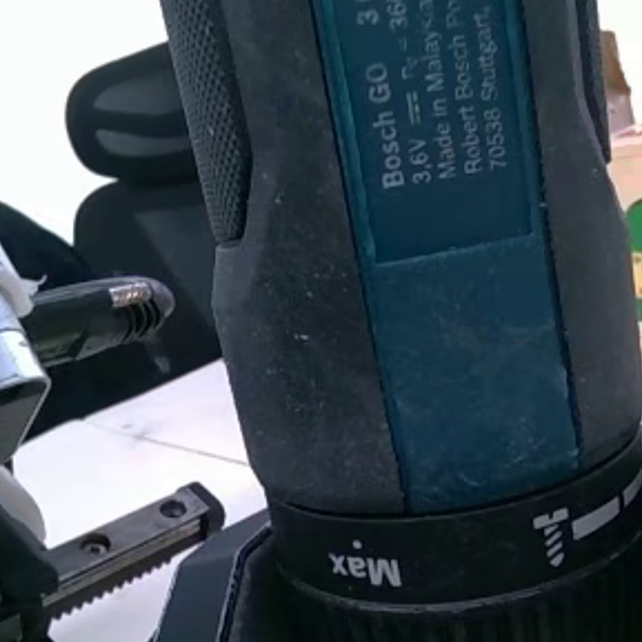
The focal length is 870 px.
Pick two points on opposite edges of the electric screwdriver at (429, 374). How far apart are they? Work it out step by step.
Real span ≈ 3.5 cm
Edges: (236, 399), (639, 348)
Span in the image = sqrt((639 - 236)^2 + (399 - 348)^2) = 406 px
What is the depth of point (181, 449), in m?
0.501
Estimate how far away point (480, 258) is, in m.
0.066
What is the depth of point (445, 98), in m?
0.063
